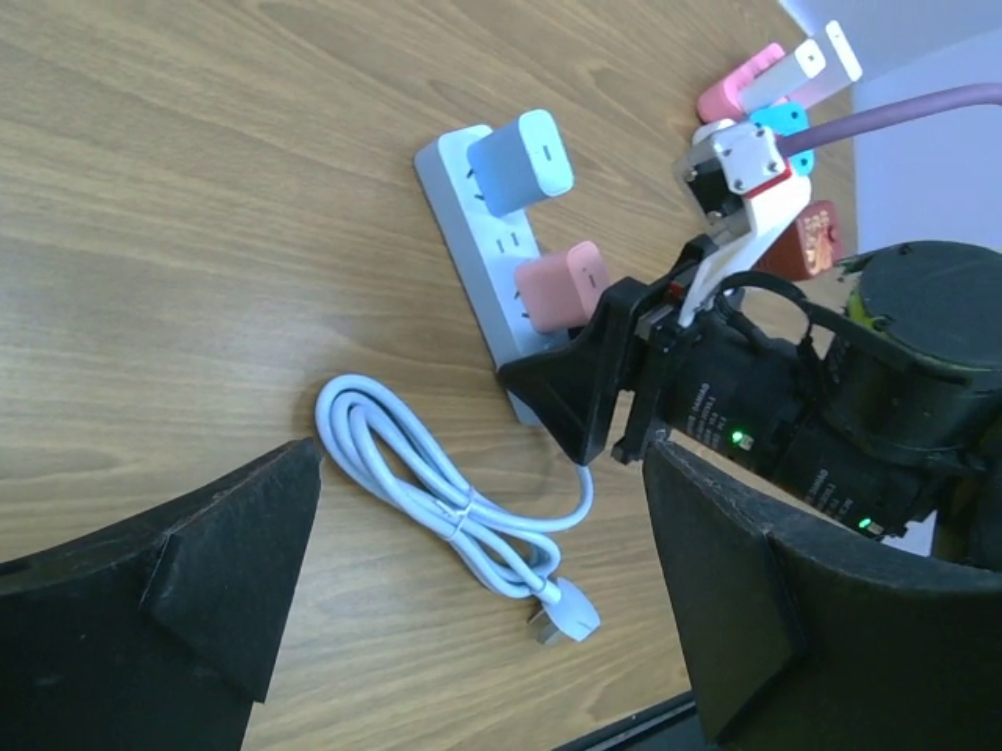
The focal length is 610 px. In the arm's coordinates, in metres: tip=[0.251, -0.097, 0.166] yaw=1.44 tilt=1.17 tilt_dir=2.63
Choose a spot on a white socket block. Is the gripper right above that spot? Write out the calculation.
White socket block: at (489, 243)
Where the gripper would land: (252, 458)
Error right in the image: about 0.110 m
Error up in the image: about 0.116 m
Image right, in the arm's axes = (cos(yaw), sin(yaw)) = (cos(1.44), sin(1.44)) = (0.130, 0.991)
Image up, in the arm's axes = (-sin(yaw), cos(yaw)) = (-0.991, 0.130)
Move = error right * image right + error up * image up = 0.110 * (0.130, 0.991) + 0.116 * (-0.991, 0.130) = (-0.101, 0.124) m
Target = tip + move = (0.251, -0.097) + (-0.101, 0.124) = (0.150, 0.027) m
Distance to move = sqrt((-0.101)^2 + 0.124^2) = 0.160 m
Lined up (within 0.02 m)? 0.160 >= 0.02, so no
